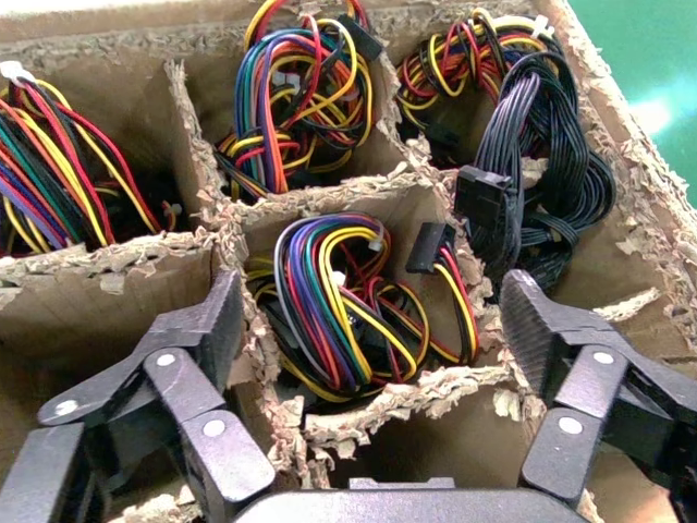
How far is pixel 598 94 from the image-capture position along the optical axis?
227mm

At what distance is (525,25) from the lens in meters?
0.21

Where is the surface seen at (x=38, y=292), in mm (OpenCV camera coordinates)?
(-105, 10, 157)

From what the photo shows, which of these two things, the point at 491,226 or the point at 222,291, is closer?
the point at 222,291

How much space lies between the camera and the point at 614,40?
495 mm

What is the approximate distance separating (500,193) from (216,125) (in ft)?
0.43

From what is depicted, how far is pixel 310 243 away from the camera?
177 mm

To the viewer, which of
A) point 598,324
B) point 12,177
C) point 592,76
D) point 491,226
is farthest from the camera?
point 592,76

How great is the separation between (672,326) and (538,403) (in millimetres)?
88

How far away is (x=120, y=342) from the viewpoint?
217 millimetres

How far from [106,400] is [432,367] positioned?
146mm

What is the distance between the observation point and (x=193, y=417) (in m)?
0.09

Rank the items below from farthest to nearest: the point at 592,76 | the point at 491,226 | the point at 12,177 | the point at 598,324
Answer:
the point at 592,76, the point at 491,226, the point at 12,177, the point at 598,324

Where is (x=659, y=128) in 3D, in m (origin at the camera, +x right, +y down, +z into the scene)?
(0.309, -0.133, 0.475)

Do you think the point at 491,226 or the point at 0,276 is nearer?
the point at 0,276

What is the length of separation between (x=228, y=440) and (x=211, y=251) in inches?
4.04

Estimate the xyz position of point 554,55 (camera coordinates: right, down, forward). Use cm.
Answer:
(8.7, -8.7, 20.1)

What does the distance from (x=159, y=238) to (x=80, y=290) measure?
0.113 feet

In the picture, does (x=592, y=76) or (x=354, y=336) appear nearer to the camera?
(x=354, y=336)

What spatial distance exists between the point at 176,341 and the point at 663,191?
21.5 centimetres

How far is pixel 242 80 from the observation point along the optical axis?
0.599 feet

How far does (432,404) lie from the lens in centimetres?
17.9

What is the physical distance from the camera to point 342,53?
0.19 m
